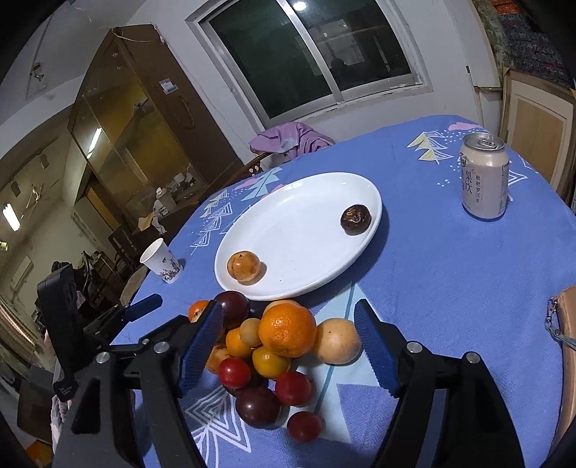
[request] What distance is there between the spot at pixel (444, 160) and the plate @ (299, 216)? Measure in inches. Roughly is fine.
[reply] 11 in.
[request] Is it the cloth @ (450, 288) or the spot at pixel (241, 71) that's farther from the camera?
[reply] The spot at pixel (241, 71).
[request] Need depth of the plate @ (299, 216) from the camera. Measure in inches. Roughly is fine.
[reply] 14 in.
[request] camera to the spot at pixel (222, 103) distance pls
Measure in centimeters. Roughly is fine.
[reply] 123 cm.
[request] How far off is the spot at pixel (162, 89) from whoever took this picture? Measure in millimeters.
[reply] 915 mm.
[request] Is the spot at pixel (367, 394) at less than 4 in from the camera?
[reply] Nope.
